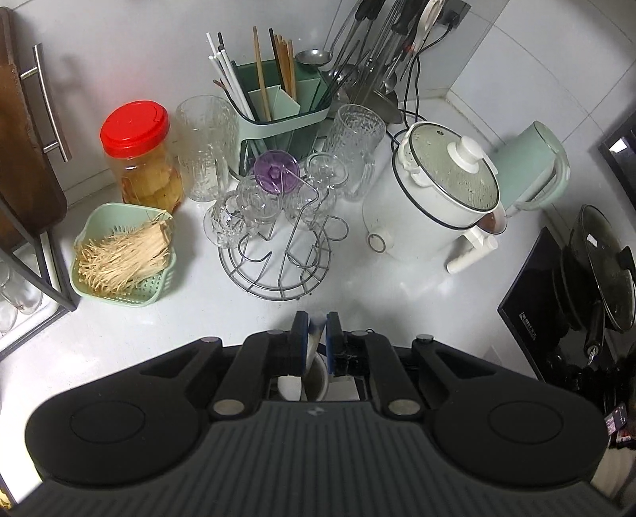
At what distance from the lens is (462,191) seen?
357mm

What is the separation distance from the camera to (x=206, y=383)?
76 mm

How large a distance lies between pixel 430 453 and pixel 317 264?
0.414 m

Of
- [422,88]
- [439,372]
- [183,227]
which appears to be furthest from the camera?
[422,88]

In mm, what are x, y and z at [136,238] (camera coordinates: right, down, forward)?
(-215, -14, 312)

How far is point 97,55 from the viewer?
0.220 meters

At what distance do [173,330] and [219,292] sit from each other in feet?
0.278

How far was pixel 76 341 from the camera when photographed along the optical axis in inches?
11.72

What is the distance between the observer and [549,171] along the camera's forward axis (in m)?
0.510

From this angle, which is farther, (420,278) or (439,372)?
(420,278)

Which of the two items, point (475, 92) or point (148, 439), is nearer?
point (148, 439)

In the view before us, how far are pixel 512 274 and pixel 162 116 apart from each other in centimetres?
74.0

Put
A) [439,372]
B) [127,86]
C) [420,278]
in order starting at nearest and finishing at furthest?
[439,372], [127,86], [420,278]

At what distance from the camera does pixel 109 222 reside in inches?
13.51

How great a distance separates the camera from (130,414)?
0.163ft

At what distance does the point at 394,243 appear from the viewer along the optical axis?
46.7 cm

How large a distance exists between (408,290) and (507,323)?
0.255 metres

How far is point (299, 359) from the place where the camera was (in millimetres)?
99

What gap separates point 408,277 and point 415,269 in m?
0.025

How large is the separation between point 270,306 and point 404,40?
1.512 ft

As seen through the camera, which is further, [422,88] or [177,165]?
[422,88]

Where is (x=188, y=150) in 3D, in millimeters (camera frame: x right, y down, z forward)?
(-171, -133, 359)

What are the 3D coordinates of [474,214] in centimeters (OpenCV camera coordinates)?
(21.4, -4.9, 36.7)
